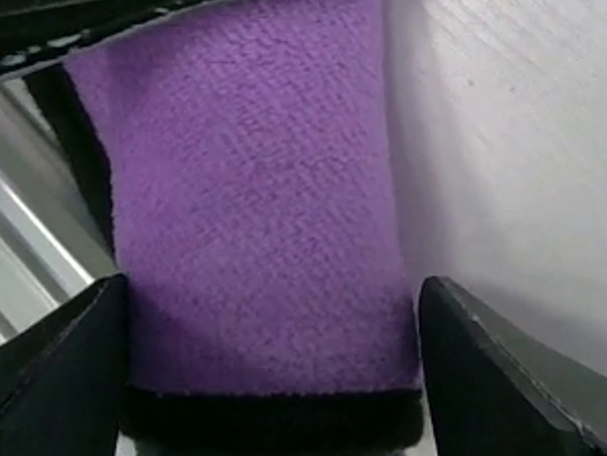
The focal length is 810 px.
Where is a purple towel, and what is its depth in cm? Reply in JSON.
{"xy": [272, 420], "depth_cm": 13.6}
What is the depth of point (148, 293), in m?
0.14
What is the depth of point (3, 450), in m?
0.08
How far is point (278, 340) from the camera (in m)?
0.14
